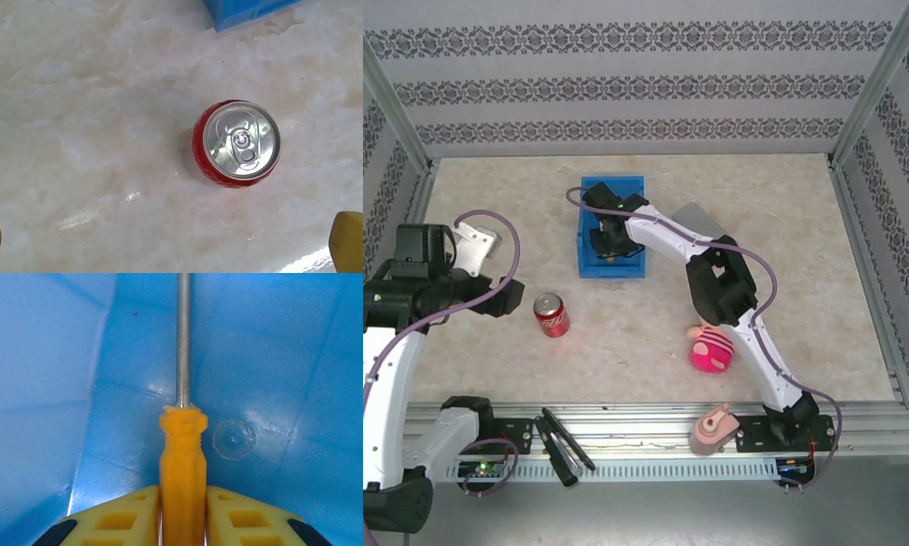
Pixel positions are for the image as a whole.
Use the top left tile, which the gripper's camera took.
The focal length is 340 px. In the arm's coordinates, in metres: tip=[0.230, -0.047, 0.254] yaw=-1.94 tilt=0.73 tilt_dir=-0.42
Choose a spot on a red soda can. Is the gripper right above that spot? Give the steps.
Red soda can: at (236, 144)
Where the gripper would land: (153, 205)
Error right in the picture ≈ 0.055 m
Error up in the picture ≈ 0.044 m
Picture right, in the arm's axes = (cos(yaw), sin(yaw)) = (cos(-1.94), sin(-1.94)) = (-0.361, -0.933)
Picture up, in the arm's axes = (-sin(yaw), cos(yaw)) = (0.933, -0.361)
Move = error right × picture right + error up × picture up = 0.055 × (-0.361, -0.933) + 0.044 × (0.933, -0.361) = (0.021, -0.067) m
Goal = tip + move = (0.230, -0.047) + (0.021, -0.067) = (0.251, -0.114) m
Length of the move = √(0.021² + (-0.067)²) = 0.070 m
Lined up (within 0.02 m)? 0.070 ≥ 0.02, so no
